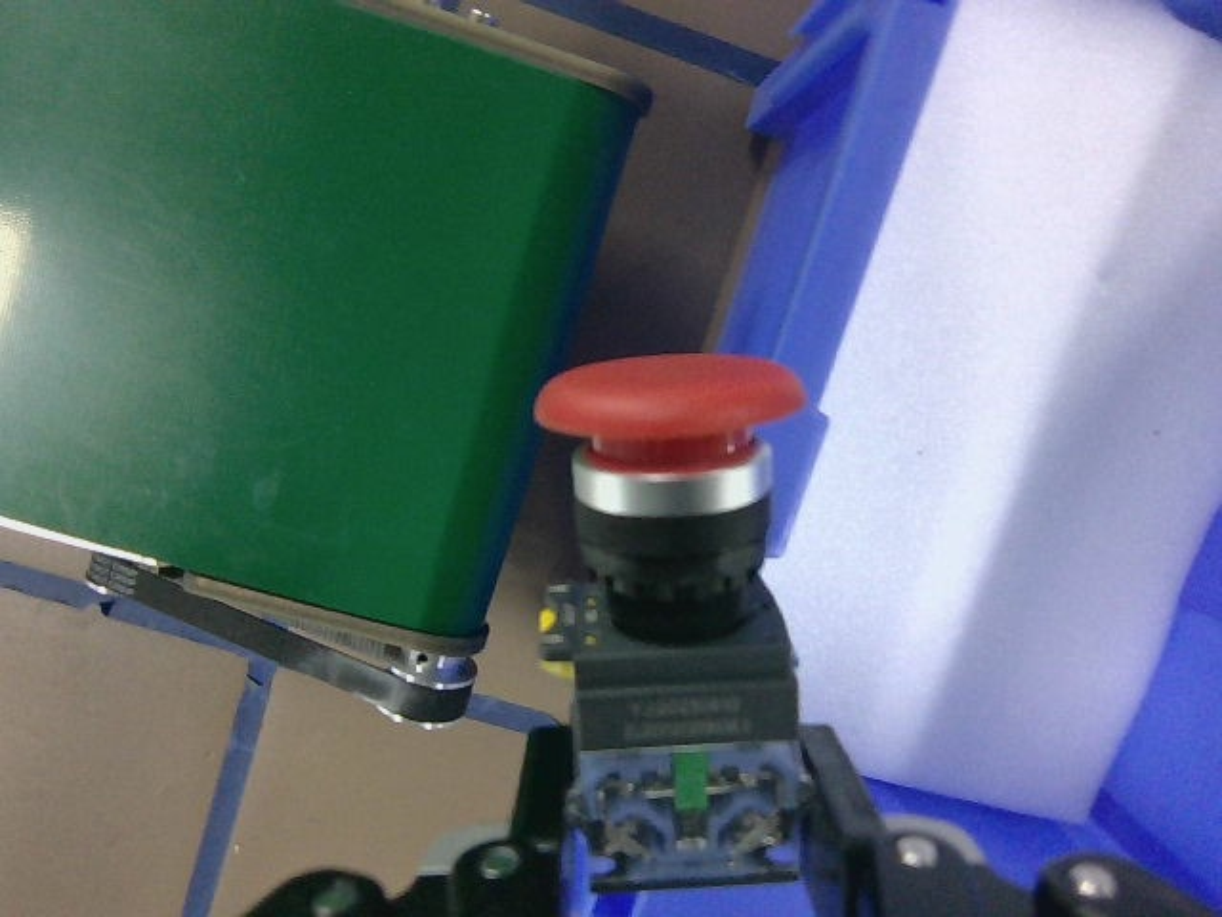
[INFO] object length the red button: 3.7 centimeters
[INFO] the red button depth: 12.1 centimeters
